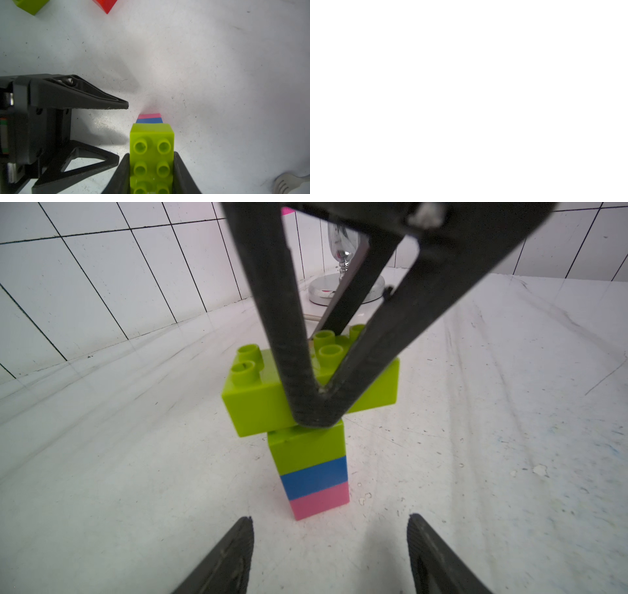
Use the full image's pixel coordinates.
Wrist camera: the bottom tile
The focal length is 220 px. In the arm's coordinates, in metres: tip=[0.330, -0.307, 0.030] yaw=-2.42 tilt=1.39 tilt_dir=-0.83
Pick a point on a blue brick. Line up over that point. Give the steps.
Blue brick: pixel (314, 477)
Going straight down, the gripper lands at: (325, 523)
Offset right in the image ≈ -0.004 m
Offset up in the image ≈ 0.014 m
Image right, in the arm's axes = (cos(yaw), sin(yaw)) = (cos(-2.42), sin(-2.42)) = (-0.751, -0.661)
Image up, in the arm's axes = (-sin(yaw), cos(yaw)) = (0.661, -0.751)
Move = offset right × image right + offset up × image up = -0.004 × (-0.751, -0.661) + 0.014 × (0.661, -0.751) = (0.012, -0.008) m
New position = tip + move = (0.330, -0.307) + (0.012, -0.008) = (0.342, -0.315) m
Distance to move = √(0.012² + (-0.008)²) = 0.014 m
Already lined up (within 0.02 m)? 0.014 < 0.02, so yes
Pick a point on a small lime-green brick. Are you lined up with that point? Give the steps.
Small lime-green brick: pixel (306, 445)
Going straight down, the gripper lands at: (325, 523)
Offset right in the image ≈ -0.004 m
Offset up in the image ≈ 0.013 m
Image right, in the arm's axes = (cos(yaw), sin(yaw)) = (cos(-2.42), sin(-2.42)) = (-0.751, -0.661)
Image up, in the arm's axes = (-sin(yaw), cos(yaw)) = (0.661, -0.751)
Move = offset right × image right + offset up × image up = -0.004 × (-0.751, -0.661) + 0.013 × (0.661, -0.751) = (0.012, -0.007) m
New position = tip + move = (0.330, -0.307) + (0.012, -0.007) = (0.342, -0.314) m
Distance to move = √(0.012² + (-0.007)²) = 0.014 m
Lined up (within 0.02 m)? 0.014 < 0.02, so yes
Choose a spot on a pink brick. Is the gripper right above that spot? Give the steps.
Pink brick: pixel (319, 501)
Going straight down, the gripper lands at: (325, 523)
Offset right in the image ≈ -0.004 m
Offset up in the image ≈ 0.014 m
Image right, in the arm's axes = (cos(yaw), sin(yaw)) = (cos(-2.42), sin(-2.42)) = (-0.751, -0.661)
Image up, in the arm's axes = (-sin(yaw), cos(yaw)) = (0.661, -0.751)
Move = offset right × image right + offset up × image up = -0.004 × (-0.751, -0.661) + 0.014 × (0.661, -0.751) = (0.012, -0.008) m
New position = tip + move = (0.330, -0.307) + (0.012, -0.008) = (0.342, -0.315) m
Distance to move = √(0.012² + (-0.008)²) = 0.014 m
Lined up (within 0.02 m)? 0.014 < 0.02, so yes
